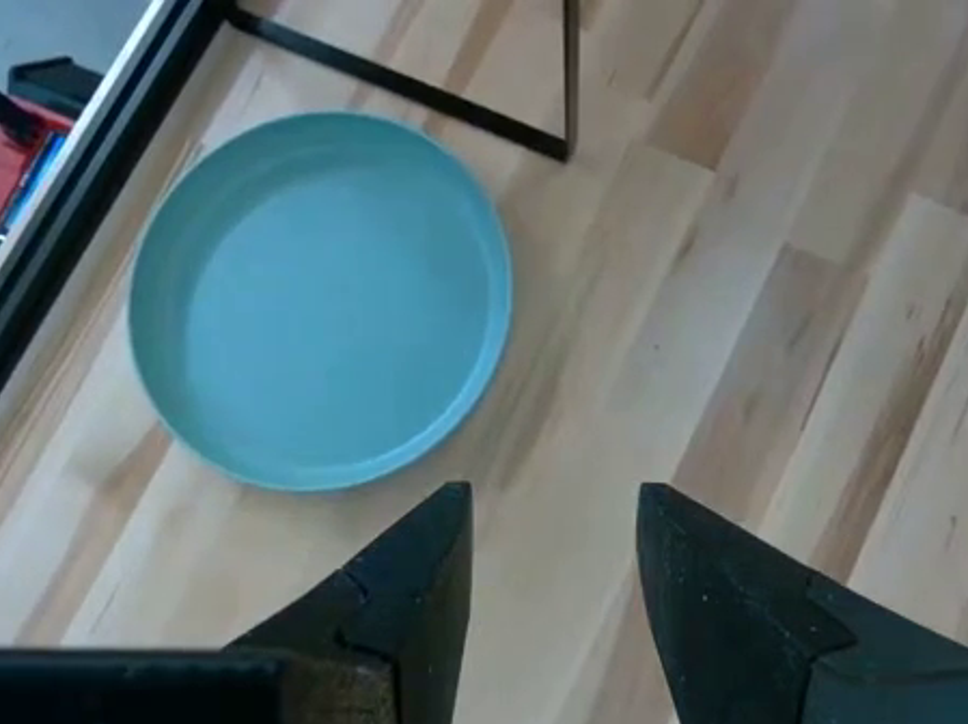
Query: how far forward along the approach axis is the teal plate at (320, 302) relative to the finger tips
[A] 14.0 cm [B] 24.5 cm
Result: B
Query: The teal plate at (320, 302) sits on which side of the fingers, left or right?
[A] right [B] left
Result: B
